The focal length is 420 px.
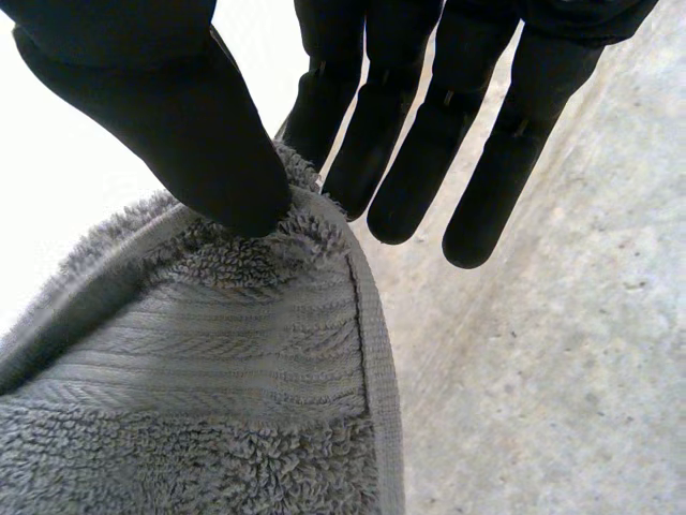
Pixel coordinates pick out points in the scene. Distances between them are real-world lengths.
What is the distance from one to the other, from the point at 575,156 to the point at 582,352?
1.006 feet

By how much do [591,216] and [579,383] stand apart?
0.811ft

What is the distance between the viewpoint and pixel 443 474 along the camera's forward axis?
2.042 feet

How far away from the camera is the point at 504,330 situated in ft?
2.108

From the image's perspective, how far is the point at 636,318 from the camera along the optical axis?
57.2 centimetres

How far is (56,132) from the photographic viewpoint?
0.723 m

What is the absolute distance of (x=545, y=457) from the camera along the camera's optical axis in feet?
1.877

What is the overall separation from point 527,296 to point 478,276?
0.080 metres

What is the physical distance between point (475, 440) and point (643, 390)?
0.231 m

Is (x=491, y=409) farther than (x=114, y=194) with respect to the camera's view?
No

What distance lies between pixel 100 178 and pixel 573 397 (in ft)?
2.721

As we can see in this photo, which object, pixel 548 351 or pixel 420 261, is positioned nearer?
pixel 548 351

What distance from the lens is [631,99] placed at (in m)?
0.655

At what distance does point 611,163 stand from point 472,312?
12.28 inches

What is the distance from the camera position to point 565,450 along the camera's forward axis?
0.565 meters

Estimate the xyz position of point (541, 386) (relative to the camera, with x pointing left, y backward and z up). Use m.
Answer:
(-0.289, -0.599, -0.189)

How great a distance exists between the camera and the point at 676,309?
1.820 feet

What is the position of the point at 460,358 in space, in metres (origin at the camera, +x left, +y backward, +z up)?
(-0.189, -0.659, -0.164)

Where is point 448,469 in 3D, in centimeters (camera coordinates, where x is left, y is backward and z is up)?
(-16.2, -62.1, -31.8)

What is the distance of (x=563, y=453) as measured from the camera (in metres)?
0.564
